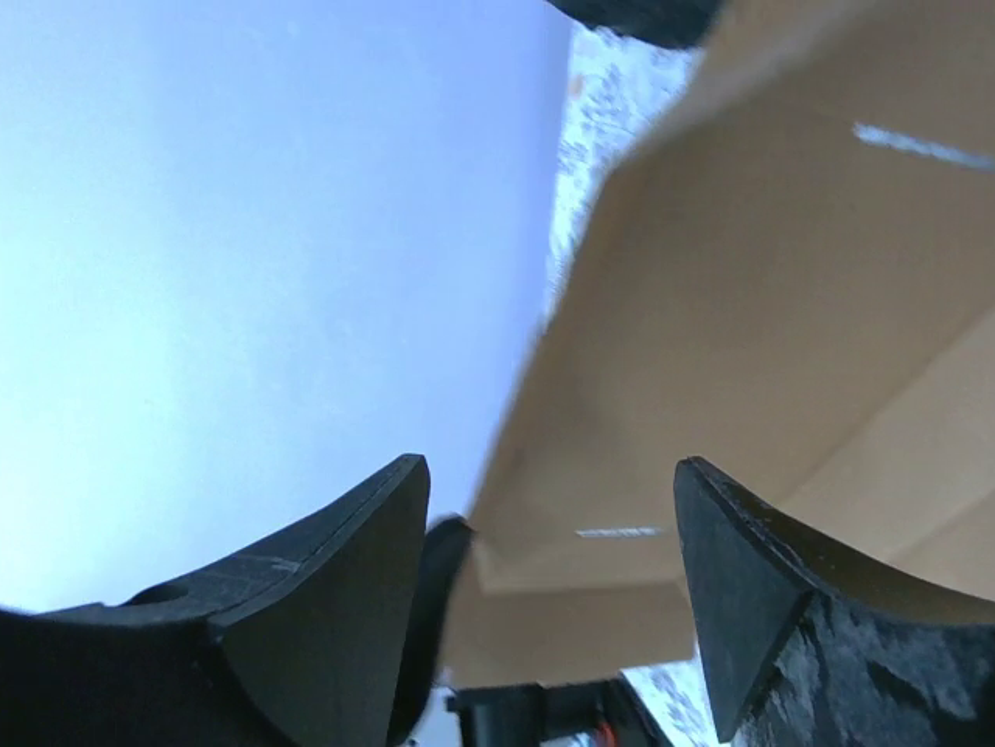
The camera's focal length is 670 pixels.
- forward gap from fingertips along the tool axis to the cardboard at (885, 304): 11.4 centimetres.
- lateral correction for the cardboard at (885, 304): Right.
